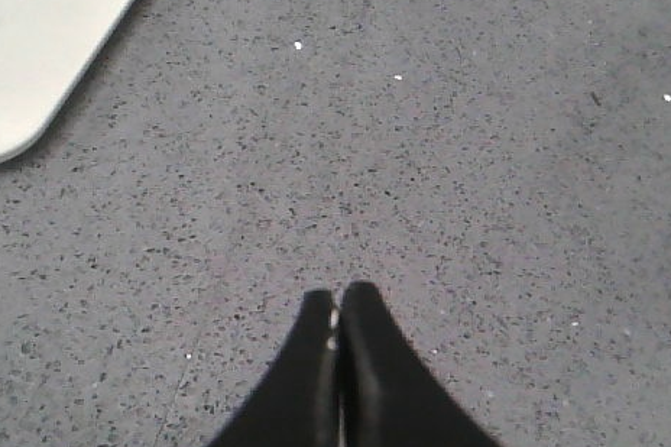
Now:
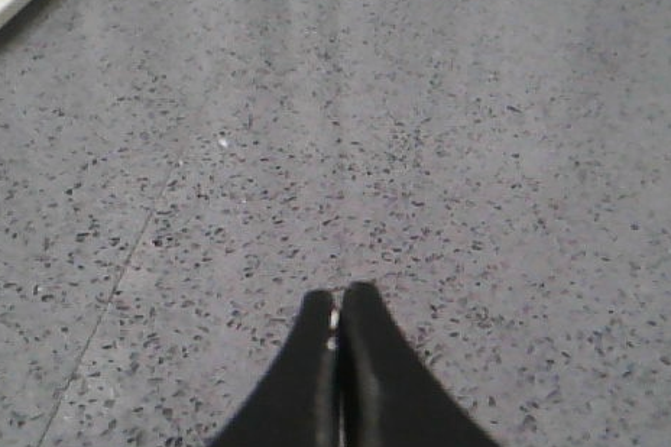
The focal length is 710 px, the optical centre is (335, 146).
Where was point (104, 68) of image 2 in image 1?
[142, 199]
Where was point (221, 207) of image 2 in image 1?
hidden
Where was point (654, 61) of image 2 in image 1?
[645, 268]
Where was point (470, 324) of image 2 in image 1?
out of view
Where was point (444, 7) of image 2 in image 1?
[473, 148]
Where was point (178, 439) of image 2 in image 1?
out of view
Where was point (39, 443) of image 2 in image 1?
out of view
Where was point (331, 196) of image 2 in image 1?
hidden
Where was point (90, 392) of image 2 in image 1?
out of view
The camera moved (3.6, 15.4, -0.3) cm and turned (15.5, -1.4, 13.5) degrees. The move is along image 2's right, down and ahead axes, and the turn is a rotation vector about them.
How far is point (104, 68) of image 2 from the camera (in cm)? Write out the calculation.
Same point in image 1: (142, 199)
Lens distortion: small
With the camera's turn undone = (142, 199) rotated by (-15.5, 1.4, -13.5) degrees = (190, 444)
Shift in y = 444 - 68 = 376 px
Pixels from centre = 444 - 146 = 298 px
Depth = (focal length × move down - pixels from centre × move ahead) / shift = (710 × 15.4 - 298 × (-0.3)) / 376 = (10934 - (-89.4)) / 376 = 11023.4 / 376 = 29.3 cm
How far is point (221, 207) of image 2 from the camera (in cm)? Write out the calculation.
Same point in image 1: hidden, so can't triangulate
Depth ≈ 22.8 cm
